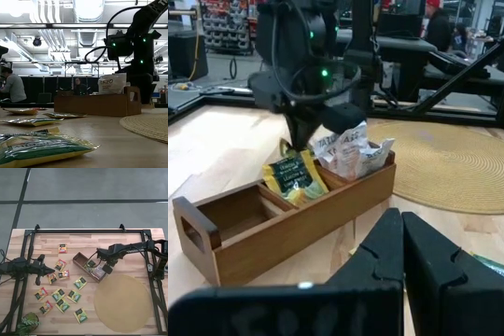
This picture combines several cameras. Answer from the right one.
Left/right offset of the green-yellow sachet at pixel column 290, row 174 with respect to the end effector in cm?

10.9cm left

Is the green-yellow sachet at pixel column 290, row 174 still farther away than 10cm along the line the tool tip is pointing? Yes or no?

Yes

